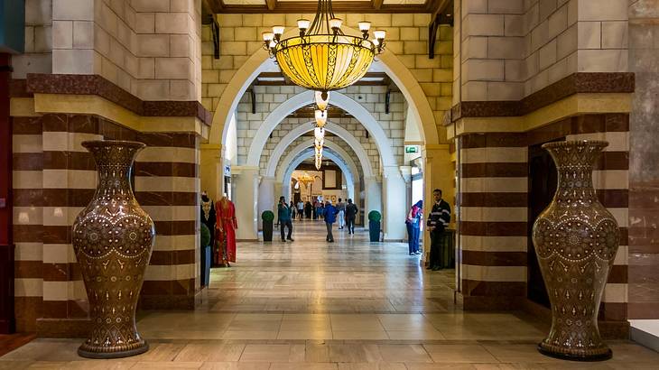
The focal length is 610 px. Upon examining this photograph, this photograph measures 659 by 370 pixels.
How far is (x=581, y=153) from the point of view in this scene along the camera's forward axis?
186 inches

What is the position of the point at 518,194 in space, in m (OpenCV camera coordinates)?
(2.08, 0.10, 6.68)

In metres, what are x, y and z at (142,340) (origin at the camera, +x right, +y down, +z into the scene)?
(-1.54, 1.28, 5.00)

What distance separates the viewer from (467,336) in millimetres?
5547

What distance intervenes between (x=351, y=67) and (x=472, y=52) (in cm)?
142

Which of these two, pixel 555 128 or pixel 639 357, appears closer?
pixel 639 357

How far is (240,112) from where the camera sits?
16953 mm

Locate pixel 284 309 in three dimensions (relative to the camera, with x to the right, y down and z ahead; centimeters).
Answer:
(-51, 140, 688)

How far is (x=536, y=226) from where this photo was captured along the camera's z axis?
4.93m

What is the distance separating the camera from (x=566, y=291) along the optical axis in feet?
15.6

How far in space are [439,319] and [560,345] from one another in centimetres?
166

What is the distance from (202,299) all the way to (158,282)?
754 millimetres

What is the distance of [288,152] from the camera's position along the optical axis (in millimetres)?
27656

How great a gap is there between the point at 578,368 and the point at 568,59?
275 cm

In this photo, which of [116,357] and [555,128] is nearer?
[116,357]

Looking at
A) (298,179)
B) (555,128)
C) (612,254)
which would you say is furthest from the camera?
(298,179)

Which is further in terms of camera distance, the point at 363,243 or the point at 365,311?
the point at 363,243

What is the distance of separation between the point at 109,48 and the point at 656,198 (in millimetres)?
5317

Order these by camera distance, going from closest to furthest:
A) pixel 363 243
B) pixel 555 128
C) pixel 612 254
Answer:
pixel 612 254, pixel 555 128, pixel 363 243

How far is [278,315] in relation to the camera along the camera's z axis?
651 centimetres

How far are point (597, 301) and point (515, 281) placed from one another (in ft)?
6.31

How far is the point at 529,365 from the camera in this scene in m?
4.57

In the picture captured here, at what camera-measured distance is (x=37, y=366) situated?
454 cm
